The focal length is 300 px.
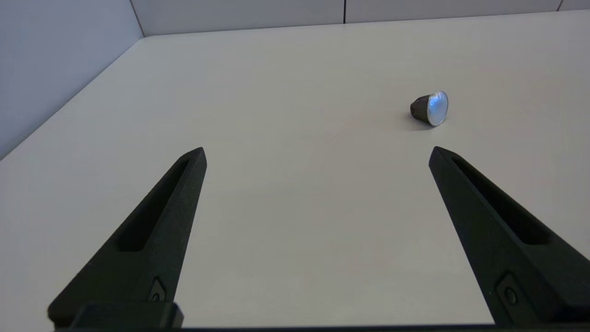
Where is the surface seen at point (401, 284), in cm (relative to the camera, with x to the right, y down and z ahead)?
(6.5, 7.3, 18.8)

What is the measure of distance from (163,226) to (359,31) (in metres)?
0.567

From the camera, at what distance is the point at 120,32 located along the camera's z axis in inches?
20.93

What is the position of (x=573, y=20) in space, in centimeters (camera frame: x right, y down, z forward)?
(48.1, -26.2, 52.1)

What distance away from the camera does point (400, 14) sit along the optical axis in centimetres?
56.7

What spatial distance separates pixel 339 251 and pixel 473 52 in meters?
0.411

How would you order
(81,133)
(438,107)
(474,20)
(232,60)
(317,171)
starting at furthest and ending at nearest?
(474,20), (232,60), (81,133), (438,107), (317,171)

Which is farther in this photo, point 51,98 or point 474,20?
point 474,20

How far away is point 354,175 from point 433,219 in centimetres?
7.5

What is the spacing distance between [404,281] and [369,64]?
34.4cm

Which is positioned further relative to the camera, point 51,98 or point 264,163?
point 51,98

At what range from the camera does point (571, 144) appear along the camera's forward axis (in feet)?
0.910

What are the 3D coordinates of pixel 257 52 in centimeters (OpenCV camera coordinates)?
(-7.1, -20.0, 50.7)

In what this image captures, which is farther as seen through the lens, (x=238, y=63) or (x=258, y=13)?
(x=258, y=13)

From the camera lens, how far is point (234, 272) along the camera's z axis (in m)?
0.203

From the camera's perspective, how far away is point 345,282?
19.2 centimetres

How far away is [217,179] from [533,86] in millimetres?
391

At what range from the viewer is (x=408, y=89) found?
378 millimetres

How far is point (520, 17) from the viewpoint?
552 mm

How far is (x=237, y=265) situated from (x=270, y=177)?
90 millimetres

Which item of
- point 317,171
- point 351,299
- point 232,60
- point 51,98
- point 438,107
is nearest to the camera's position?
point 351,299

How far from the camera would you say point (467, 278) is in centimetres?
18.8

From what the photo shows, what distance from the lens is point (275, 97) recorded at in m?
0.386
